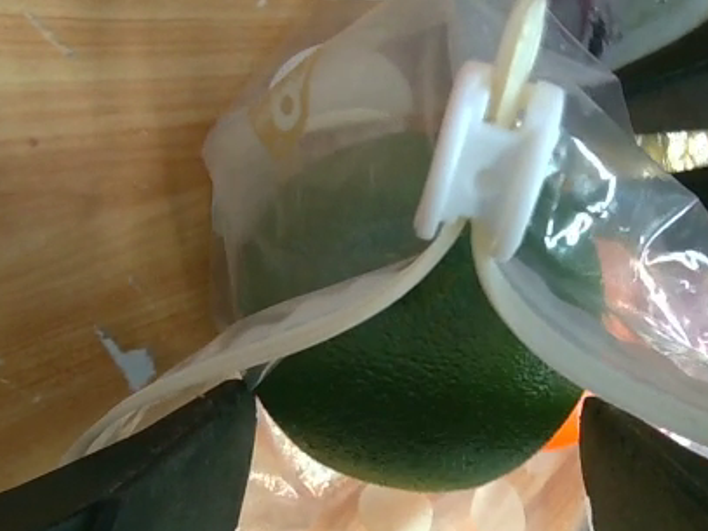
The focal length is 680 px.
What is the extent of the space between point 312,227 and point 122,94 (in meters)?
0.042

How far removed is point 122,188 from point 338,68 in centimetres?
4.6

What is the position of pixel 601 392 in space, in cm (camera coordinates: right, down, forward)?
(3.8, 2.0, 10.2)

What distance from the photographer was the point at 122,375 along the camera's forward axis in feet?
0.459

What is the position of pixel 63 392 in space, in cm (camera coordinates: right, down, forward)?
(-5.4, 2.4, 13.1)

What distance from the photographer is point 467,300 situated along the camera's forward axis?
0.370 feet

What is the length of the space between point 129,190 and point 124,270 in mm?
15

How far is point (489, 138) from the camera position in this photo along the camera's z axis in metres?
0.095

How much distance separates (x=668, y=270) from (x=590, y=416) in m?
0.036

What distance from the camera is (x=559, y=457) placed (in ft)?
1.167

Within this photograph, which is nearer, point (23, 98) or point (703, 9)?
point (23, 98)

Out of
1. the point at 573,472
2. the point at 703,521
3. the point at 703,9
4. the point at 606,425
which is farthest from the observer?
the point at 573,472

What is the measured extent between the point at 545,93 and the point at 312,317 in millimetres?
49

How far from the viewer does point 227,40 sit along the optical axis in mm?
145

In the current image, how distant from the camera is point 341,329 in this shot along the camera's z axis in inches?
4.29

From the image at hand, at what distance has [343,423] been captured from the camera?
0.409ft

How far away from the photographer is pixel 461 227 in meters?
0.104

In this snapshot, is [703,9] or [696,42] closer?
[696,42]

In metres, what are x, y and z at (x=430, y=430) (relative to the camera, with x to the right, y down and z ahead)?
(0.014, 0.030, 0.123)

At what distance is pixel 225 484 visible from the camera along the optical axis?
12.8 cm

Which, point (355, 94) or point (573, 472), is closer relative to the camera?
point (355, 94)

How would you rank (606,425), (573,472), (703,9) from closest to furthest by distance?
(606,425) < (703,9) < (573,472)

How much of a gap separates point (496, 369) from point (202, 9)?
0.090 metres
